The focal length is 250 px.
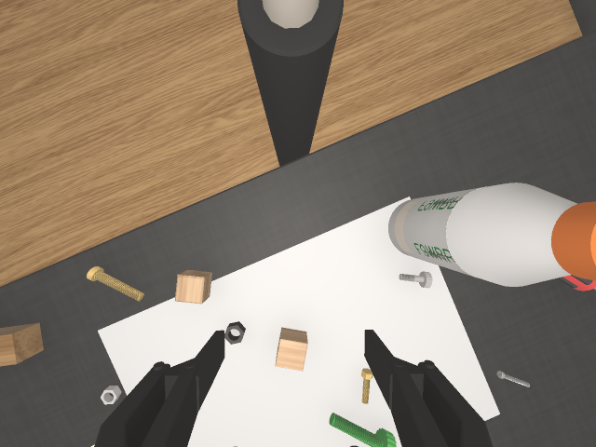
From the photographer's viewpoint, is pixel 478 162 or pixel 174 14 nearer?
pixel 478 162

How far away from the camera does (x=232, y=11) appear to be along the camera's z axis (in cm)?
88.7

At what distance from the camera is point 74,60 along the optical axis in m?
0.881

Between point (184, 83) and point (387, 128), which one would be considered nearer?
point (387, 128)

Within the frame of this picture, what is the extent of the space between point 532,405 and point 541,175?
0.220 m

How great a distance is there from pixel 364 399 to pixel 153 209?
90.7 cm

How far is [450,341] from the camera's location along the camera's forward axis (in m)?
0.237

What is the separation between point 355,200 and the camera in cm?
23.3

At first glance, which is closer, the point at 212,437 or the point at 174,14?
the point at 212,437

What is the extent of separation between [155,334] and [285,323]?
0.120 meters

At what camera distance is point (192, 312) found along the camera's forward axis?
23.2 centimetres

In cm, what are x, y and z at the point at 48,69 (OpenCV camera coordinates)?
(-87.6, -54.2, 88.0)

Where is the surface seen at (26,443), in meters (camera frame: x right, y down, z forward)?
(-0.252, 0.204, 0.232)

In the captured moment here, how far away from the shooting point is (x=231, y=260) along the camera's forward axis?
0.232 m

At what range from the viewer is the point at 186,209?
0.757ft

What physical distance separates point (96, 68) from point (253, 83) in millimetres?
555

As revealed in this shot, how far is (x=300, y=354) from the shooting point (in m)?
0.210
